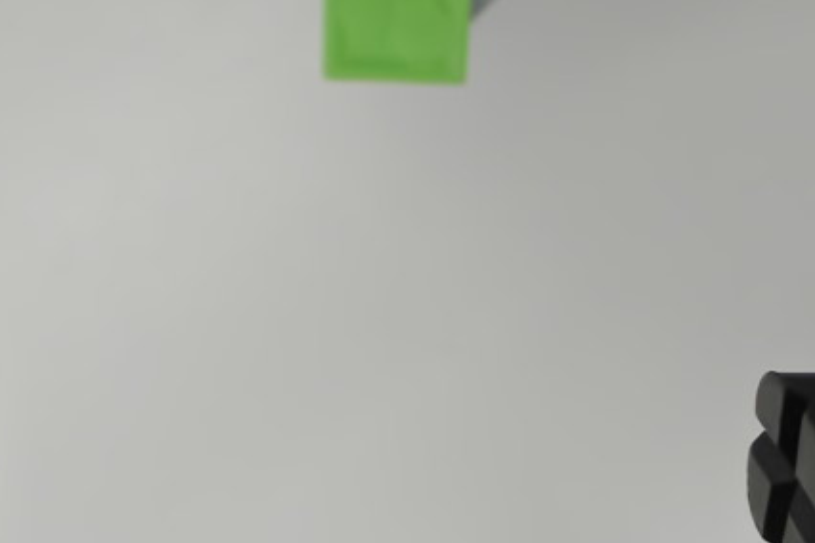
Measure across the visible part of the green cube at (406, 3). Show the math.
Real size ≈ 5.3 cm
Endpoints: (326, 3), (469, 3)
Size in pixels = 469 − 326 = 143 px
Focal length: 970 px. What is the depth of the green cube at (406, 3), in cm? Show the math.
Distance from the camera = focal length × real size / size in pixels = 970 × 5.3 / 143 = 36.0 cm
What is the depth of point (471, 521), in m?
0.544
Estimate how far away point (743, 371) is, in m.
0.515
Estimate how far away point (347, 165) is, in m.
0.483
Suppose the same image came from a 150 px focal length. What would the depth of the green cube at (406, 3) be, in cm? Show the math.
Distance from the camera = focal length × real size / size in pixels = 150 × 5.3 / 143 = 5.6 cm
